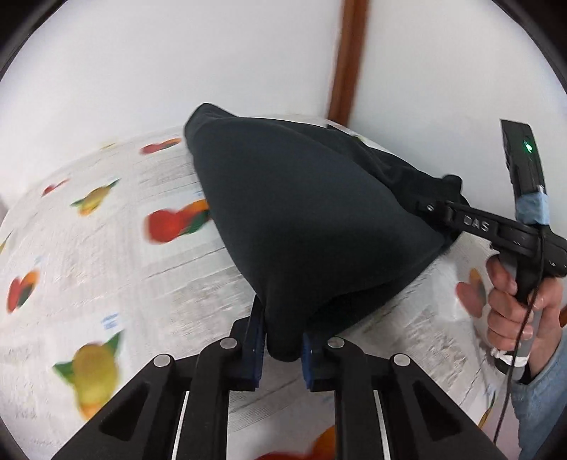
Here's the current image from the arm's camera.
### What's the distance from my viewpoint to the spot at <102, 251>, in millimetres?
Approximately 159mm.

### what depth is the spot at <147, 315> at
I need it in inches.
5.1in or so.

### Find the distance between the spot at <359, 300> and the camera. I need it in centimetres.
Maybe 14.3cm.

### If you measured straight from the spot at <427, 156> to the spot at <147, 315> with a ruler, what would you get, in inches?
My estimate is 23.9in.

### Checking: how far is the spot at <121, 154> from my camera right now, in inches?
Around 12.1in.

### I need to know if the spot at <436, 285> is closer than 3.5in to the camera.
No

